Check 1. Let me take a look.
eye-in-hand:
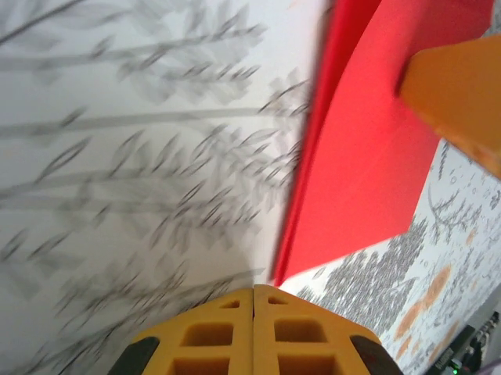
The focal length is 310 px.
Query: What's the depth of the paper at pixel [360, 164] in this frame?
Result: ~10.5 cm.
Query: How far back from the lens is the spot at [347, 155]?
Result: ~9.8 cm.
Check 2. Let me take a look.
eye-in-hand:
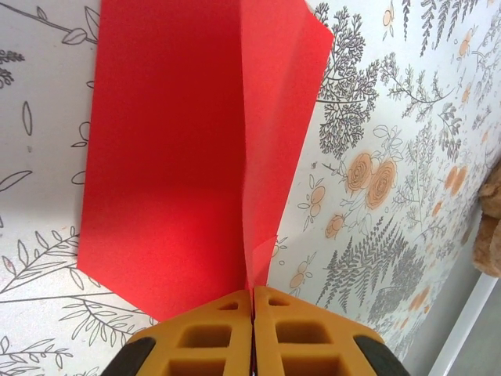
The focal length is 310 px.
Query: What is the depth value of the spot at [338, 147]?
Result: ~17.7 cm.
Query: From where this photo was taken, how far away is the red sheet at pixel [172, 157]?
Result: ~10.3 cm.
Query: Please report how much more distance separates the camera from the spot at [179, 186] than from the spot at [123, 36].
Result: ~2.3 cm.
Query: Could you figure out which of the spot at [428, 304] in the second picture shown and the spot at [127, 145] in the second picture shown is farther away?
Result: The spot at [428, 304] in the second picture shown.
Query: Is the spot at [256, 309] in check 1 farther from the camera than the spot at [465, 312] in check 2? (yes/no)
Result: No.
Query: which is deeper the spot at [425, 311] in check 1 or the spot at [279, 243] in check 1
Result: The spot at [425, 311] in check 1.
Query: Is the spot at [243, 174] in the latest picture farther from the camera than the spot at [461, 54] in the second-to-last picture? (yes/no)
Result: Yes.
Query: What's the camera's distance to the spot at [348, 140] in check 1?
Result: ~9.6 cm.
